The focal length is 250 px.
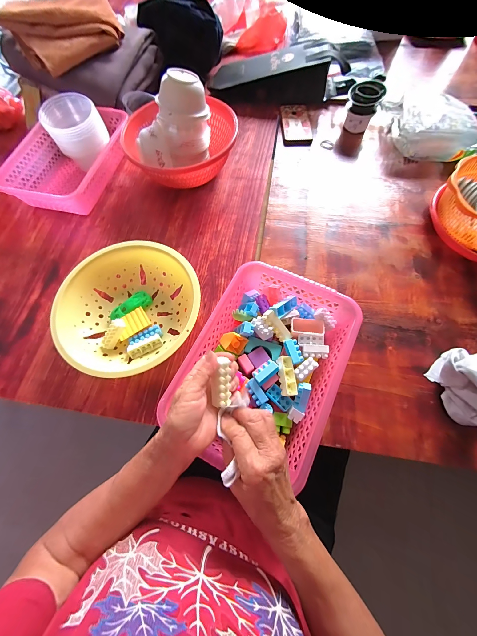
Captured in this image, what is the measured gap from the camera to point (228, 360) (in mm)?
314

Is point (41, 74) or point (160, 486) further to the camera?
point (41, 74)

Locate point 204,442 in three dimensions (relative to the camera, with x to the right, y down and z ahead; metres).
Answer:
(-0.038, 0.141, 0.281)

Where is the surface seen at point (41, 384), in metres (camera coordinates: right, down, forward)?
(-0.359, 0.121, 0.452)

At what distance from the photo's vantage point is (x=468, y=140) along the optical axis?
0.59 meters

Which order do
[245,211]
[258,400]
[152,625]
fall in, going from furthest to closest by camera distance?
[245,211] → [258,400] → [152,625]

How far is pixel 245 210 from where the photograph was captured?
0.58 meters

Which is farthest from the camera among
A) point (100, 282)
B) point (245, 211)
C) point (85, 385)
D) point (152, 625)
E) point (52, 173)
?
point (52, 173)

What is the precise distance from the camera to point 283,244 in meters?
0.55

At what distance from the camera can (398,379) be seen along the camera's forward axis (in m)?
0.42

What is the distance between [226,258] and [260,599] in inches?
19.62

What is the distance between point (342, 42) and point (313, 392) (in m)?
1.09

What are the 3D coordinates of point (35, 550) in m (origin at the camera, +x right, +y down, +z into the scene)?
(-0.216, 0.247, 0.264)

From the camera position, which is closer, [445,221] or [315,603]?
[315,603]

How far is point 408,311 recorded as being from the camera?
1.543 feet

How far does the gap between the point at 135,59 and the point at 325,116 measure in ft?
1.74

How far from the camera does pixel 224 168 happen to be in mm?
630

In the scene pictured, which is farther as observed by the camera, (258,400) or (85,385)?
(85,385)

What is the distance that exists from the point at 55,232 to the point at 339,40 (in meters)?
1.03

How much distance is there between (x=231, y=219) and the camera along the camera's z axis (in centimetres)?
57.3

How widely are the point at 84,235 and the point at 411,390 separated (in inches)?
29.00

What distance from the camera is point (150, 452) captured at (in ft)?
0.90

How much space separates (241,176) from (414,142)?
1.369ft
